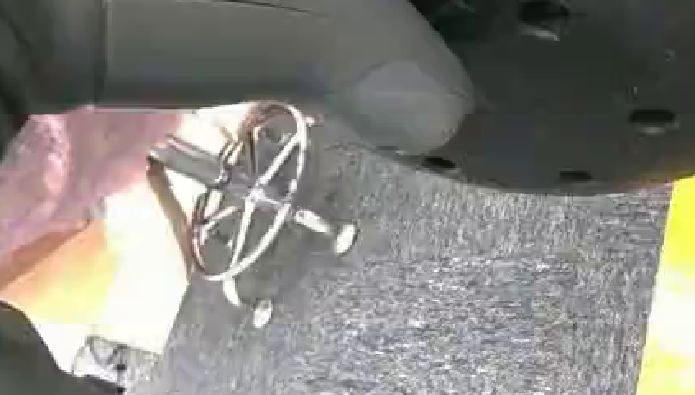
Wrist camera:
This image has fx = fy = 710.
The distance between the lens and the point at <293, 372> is 40 in.
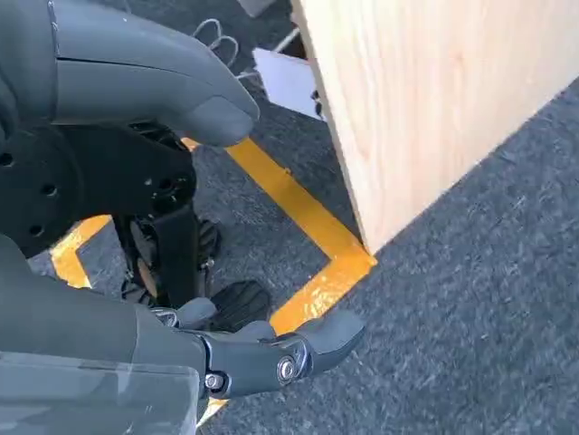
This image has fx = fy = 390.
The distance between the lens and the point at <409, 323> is 24 in.
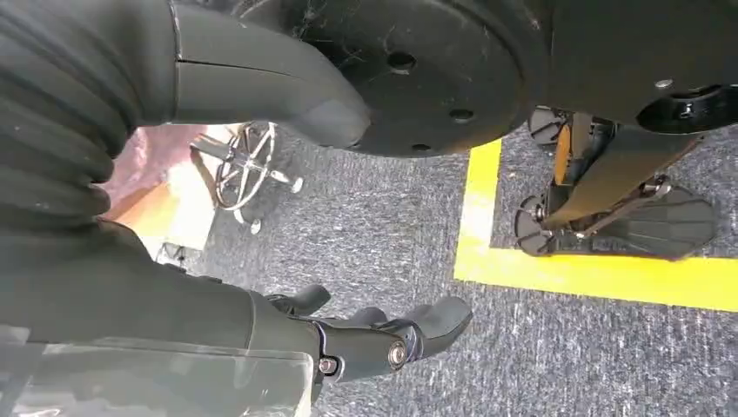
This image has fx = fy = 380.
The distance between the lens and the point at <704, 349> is 17 in.
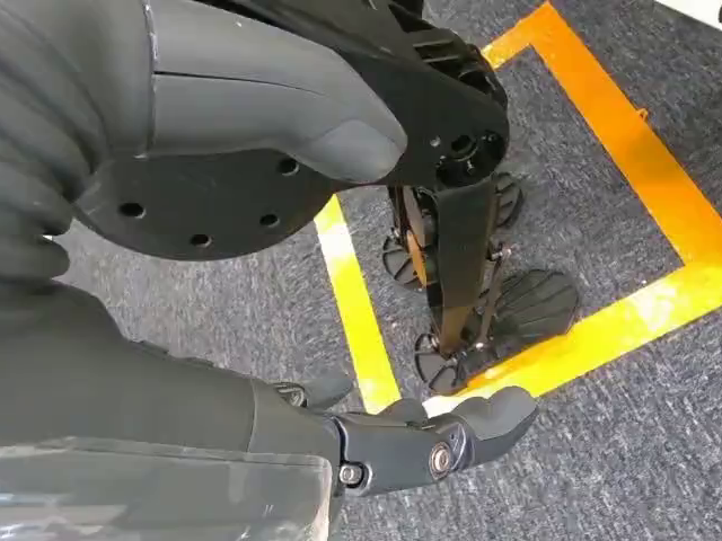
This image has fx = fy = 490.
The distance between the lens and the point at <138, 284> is 44 in.
